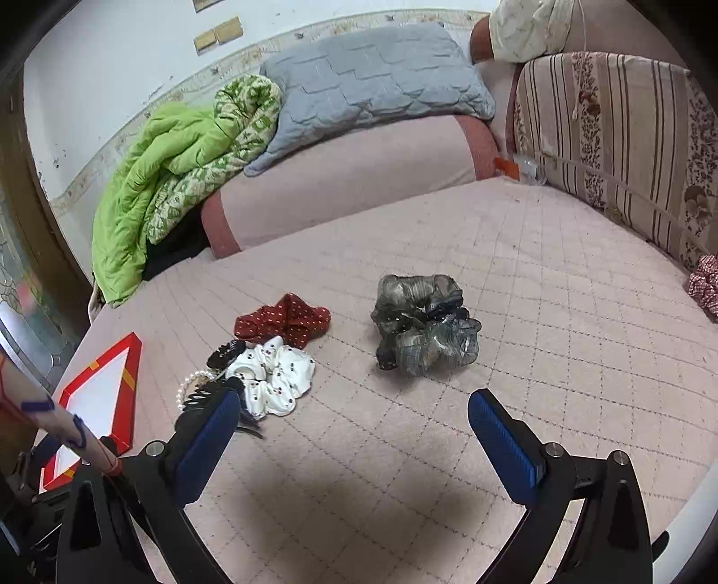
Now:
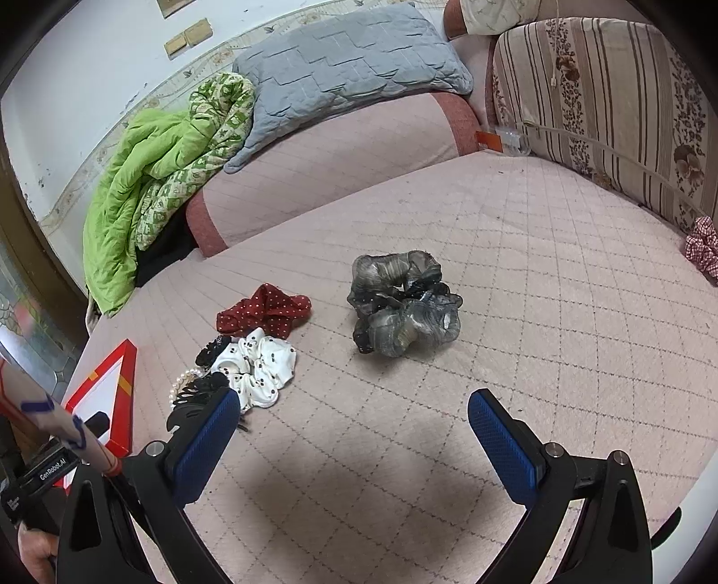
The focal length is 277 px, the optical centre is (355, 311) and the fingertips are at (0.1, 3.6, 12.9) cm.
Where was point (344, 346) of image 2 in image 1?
[363, 361]
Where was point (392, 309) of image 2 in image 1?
[417, 330]
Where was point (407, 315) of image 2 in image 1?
[431, 337]
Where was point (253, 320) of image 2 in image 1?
[273, 328]
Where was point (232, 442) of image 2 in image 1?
[237, 445]
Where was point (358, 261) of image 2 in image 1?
[384, 280]
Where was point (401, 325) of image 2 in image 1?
[427, 346]
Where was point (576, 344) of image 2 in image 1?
[583, 372]
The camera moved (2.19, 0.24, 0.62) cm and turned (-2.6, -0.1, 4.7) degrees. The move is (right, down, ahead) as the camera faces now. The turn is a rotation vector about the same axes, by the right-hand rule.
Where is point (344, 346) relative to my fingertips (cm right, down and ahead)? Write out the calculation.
In image 1: (363, 361)
Lens distortion: small
With the camera's turn undone = (363, 361) rotated by (2.6, 0.1, -4.7) degrees = (367, 347)
Shift in x = 367 − 344 = 23 px
Pixels from centre = 367 − 355 = 12 px
Depth = (focal length × move right − pixels from centre × move ahead) / shift = (277 × 2.19 − 12 × 0.62) / 23 = (606.63 − 7.44) / 23 = 599.19 / 23 = 26.1 cm
Right of the camera = (x − centre x) × depth / focal length = (344 − 355) × 26.1 / 277 = -1.0 cm
Down from the camera = (y − centre y) × depth / focal length = (346 − 311) × 26.1 / 277 = 3.3 cm
From the fingertips = (right, down, depth) − fingertips = (-1.0, 3.3, 26.1) − (0.1, 3.6, 12.9) = (-1.1, -0.3, 13.2) cm
Between the fingers? no
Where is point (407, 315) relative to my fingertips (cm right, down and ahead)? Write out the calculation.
In image 1: (431, 337)
Lens distortion: too large to triangulate
Depth ≈ 19.8 cm
Right of the camera = (x − centre x) × depth / focal length = (407 − 355) × 19.8 / 277 = 3.7 cm
Down from the camera = (y − centre y) × depth / focal length = (315 − 311) × 19.8 / 277 = 0.3 cm
From the fingertips = (right, down, depth) − fingertips = (3.7, 0.3, 19.8) − (0.1, 3.6, 12.9) = (3.6, -3.3, 6.9) cm
Between the fingers? no
